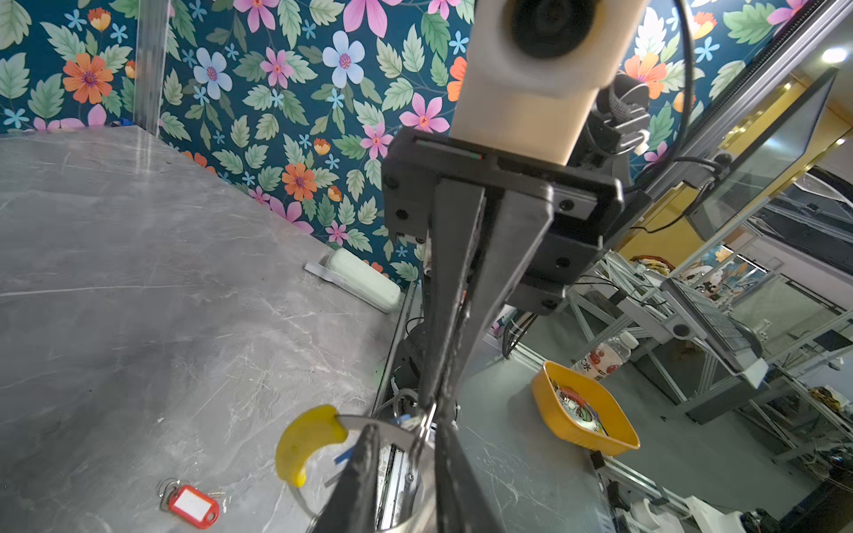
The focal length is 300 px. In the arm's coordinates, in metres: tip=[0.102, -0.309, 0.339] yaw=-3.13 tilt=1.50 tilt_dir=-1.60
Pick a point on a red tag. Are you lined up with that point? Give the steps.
Red tag: pixel (191, 503)
Where the gripper would land, going straight down: below the image
Gap right in the image ≈ -0.069 m
Gap up in the image ≈ 0.089 m
Image right, in the arm's axes = (cos(yaw), sin(yaw)) = (cos(-3.13), sin(-3.13)) = (-1.000, -0.012)
Image up, in the arm's axes = (-sin(yaw), cos(yaw)) = (0.012, -1.000)
Move = gap right · image right + gap up · image up = -0.069 · (-1.000, -0.012) + 0.089 · (0.012, -1.000) = (0.070, -0.088) m
Goal = tip + move = (0.102, -0.309) + (0.070, -0.088) = (0.172, -0.397) m
Length of the move = √(0.070² + (-0.088)²) = 0.112 m
Lined up (within 0.02 m)? 0.112 ≥ 0.02, so no
